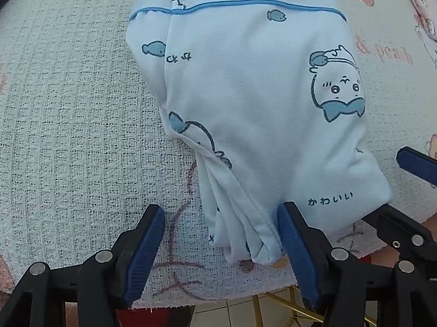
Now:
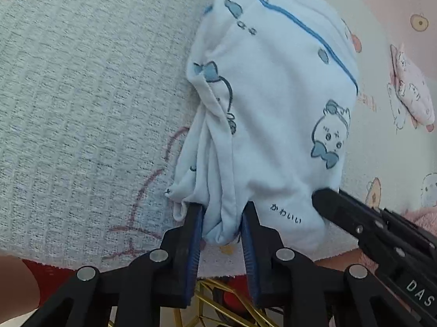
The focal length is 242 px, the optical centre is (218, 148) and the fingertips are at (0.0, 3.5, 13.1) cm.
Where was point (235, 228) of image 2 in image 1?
[278, 244]
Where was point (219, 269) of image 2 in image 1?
[274, 282]
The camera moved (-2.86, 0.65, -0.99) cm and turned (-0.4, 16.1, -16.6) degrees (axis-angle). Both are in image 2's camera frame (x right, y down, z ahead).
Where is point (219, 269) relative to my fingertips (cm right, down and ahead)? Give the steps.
Same point in image 1: (274, 282)
Lens distortion: large, but it has little effect on this depth
Corrected for the turn = (274, 282) rotated by (0.4, -16.1, 16.6) degrees = (166, 280)
Disparity in x = 166 - 219 = -53 px
Pixels from centre = 166 - 218 = -52 px
Depth = (focal length · move right - pixels from centre · move ahead) / disparity = (242 · (-2.86) - (-52) · (-0.99)) / (-53) = (-692.12 - 51.48) / (-53) = -743.6 / (-53) = 14.0 cm
Right of the camera ≈ 0.0 cm
Down from the camera ≈ 7.7 cm
Offset = (right, down, depth) - fingertips = (0.0, 7.7, 14.0) - (0.0, 3.5, 13.1) = (0.0, 4.2, 0.9) cm
Between the fingers? no
